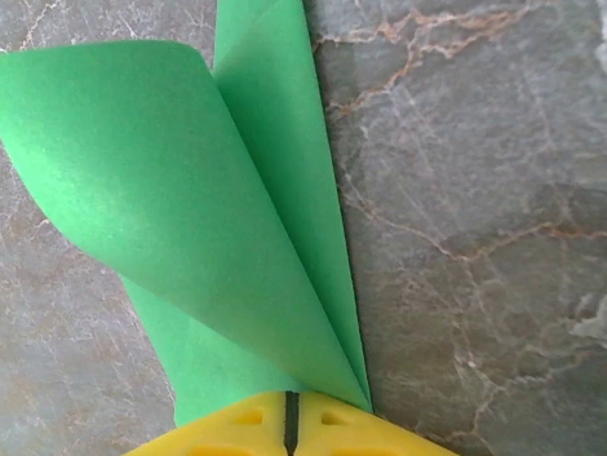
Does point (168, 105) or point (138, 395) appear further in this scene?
point (138, 395)

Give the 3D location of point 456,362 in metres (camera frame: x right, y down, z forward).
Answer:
(0.022, 0.019, 0.072)

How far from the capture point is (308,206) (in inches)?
3.01

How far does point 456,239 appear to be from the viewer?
0.07 metres

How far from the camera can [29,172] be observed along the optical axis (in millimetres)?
61

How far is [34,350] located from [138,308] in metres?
0.08

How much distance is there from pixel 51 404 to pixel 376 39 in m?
0.17

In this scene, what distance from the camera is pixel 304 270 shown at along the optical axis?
7.8 cm

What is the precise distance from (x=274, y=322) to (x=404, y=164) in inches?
1.13

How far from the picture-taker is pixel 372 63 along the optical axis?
6.7cm

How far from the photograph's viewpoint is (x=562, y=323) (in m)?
0.06

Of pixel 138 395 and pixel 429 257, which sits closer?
pixel 429 257

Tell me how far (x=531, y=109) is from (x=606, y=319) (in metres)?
0.03

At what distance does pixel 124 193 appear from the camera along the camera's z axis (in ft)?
0.20

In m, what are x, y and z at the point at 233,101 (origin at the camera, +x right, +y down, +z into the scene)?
(-0.011, -0.020, 0.079)

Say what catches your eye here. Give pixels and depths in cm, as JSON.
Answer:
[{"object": "green paper", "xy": [181, 204], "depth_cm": 6.3}, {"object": "grey marbled table", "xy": [523, 180], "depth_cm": 6.0}]

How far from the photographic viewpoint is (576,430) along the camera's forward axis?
2.53 inches
